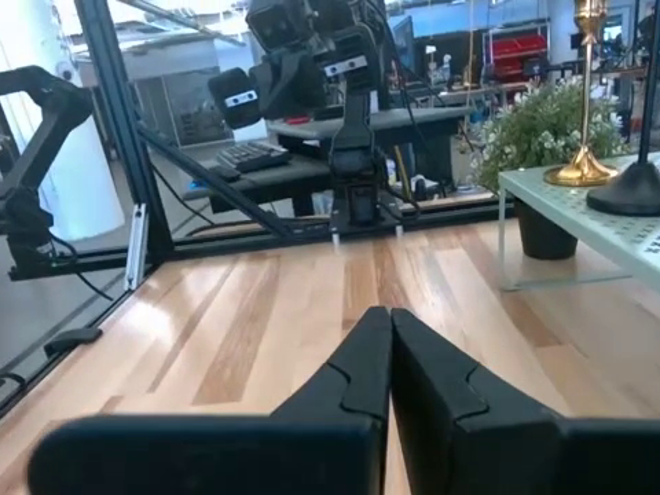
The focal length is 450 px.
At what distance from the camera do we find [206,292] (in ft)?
2.091

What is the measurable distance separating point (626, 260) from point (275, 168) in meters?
0.959

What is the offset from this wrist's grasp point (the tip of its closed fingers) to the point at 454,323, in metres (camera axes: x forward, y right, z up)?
(0.351, 0.115, -0.060)

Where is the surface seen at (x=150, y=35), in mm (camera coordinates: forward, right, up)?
(3734, -1479, 1753)

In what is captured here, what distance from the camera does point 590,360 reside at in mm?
370

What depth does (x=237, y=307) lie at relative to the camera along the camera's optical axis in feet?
1.881

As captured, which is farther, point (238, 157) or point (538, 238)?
point (238, 157)

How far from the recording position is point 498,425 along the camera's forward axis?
0.050m

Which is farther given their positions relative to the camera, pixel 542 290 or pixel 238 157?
pixel 238 157

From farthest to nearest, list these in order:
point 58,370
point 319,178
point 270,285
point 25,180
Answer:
point 319,178 > point 25,180 > point 270,285 > point 58,370

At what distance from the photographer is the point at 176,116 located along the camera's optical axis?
3.940 metres

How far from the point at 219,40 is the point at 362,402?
419.2cm

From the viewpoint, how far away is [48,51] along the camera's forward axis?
3.443 meters

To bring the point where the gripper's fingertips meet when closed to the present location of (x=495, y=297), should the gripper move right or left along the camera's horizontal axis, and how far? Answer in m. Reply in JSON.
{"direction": "right", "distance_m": 0.172}

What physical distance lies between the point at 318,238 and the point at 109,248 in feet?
1.325

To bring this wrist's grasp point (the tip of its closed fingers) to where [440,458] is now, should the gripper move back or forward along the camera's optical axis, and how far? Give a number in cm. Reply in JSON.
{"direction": "back", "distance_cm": 4.3}

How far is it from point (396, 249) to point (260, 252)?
0.773 ft

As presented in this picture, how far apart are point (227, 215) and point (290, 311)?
0.408m

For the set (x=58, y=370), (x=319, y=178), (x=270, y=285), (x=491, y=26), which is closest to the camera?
(x=58, y=370)

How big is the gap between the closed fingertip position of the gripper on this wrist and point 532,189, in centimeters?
34.3

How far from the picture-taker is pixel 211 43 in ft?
12.355

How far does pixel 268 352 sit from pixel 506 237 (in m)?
0.402

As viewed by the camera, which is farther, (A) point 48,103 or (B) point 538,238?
(A) point 48,103

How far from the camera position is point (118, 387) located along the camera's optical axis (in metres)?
0.444

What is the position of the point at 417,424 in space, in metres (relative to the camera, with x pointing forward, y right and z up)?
(0.078, 0.015, -0.031)

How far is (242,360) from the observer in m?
0.454

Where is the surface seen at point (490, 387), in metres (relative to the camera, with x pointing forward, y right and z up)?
(0.066, 0.024, -0.021)
